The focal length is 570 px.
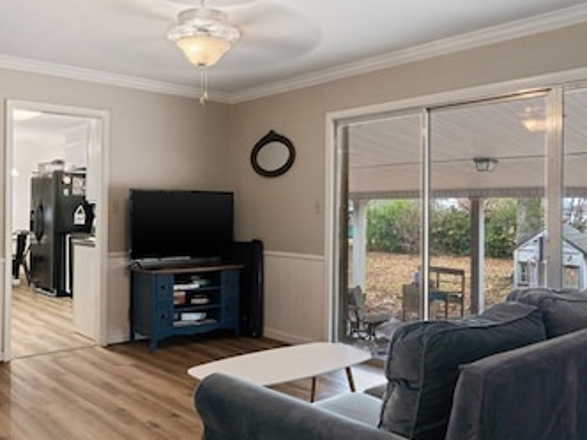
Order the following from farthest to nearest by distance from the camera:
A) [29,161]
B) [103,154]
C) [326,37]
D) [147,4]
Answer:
[29,161]
[103,154]
[326,37]
[147,4]

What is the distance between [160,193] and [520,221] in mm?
3005

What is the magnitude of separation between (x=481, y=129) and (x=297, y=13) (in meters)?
1.57

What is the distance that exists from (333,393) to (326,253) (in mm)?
1410

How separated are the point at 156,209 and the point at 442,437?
4.02 meters

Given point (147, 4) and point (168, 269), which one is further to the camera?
point (168, 269)

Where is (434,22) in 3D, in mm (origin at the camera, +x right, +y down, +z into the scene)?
(880, -1262, 3714)

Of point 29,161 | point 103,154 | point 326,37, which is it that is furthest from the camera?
point 29,161

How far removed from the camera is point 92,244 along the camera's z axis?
5.42m

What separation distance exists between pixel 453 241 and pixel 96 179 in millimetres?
3084

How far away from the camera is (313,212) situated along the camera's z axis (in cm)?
514

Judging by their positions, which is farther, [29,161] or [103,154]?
[29,161]

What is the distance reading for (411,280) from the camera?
4525 mm

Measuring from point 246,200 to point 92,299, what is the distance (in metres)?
1.79

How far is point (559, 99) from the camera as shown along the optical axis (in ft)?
12.1

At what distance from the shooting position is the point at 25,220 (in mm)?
9810

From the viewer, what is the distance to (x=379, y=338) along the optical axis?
4842mm

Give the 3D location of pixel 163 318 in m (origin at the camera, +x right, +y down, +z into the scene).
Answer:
(-1.14, 0.86, 4.91)

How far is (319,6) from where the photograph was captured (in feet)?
11.1

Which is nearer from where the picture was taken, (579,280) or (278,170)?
(579,280)

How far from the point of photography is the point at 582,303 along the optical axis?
2.11 m

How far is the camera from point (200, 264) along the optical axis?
17.9 feet

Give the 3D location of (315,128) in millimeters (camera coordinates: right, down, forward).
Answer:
(182, -824, 5127)
